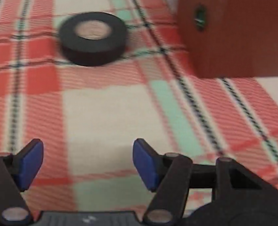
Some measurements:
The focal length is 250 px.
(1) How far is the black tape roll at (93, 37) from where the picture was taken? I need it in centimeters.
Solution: The depth is 23.8 cm.
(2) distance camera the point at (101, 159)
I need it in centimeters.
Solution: Somewhere near 17.1 cm.
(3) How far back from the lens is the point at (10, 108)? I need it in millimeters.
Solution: Its depth is about 188 mm.
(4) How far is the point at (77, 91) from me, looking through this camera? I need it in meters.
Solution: Estimated at 0.210 m.
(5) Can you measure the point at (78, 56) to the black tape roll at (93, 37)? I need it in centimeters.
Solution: Estimated: 2.8 cm.
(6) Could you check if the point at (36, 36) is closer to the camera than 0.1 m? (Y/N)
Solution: N
